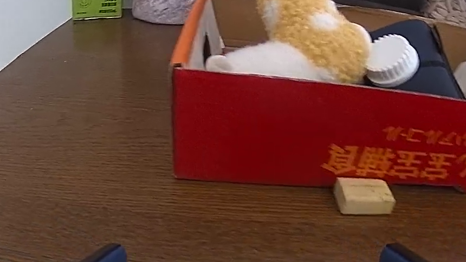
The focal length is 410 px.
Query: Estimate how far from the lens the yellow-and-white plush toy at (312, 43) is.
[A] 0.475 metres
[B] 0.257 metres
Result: [B]
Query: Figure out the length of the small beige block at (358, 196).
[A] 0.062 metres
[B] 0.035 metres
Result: [B]
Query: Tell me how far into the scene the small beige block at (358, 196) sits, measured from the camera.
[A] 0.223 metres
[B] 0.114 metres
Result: [A]
